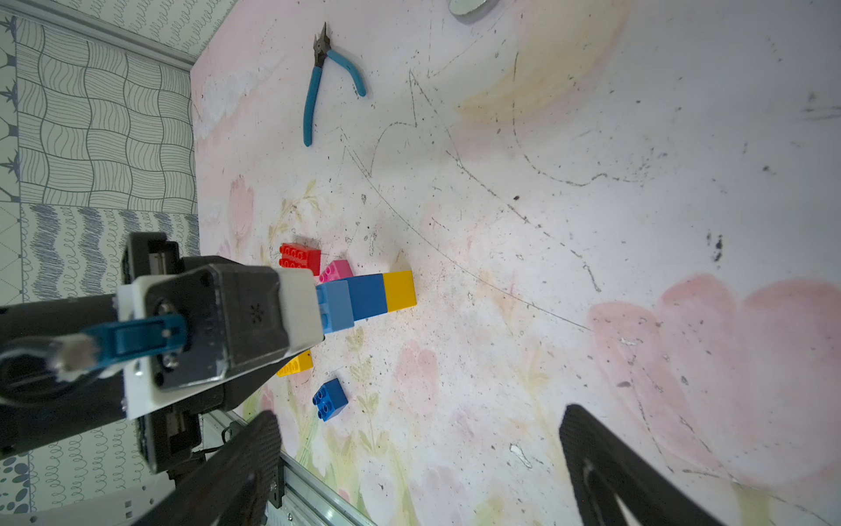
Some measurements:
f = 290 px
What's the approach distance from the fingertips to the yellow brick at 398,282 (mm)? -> Approx. 166 mm.
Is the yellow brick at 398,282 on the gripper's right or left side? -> Left.
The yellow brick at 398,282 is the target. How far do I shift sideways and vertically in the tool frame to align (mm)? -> Left by 18 mm, down by 49 mm.
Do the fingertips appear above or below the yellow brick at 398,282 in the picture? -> Below.
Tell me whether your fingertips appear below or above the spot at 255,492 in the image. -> Above.
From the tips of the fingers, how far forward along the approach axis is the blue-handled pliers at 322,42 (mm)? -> Approx. 346 mm.
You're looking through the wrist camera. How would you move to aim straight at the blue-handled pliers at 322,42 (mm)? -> Left by 113 mm, up by 143 mm.
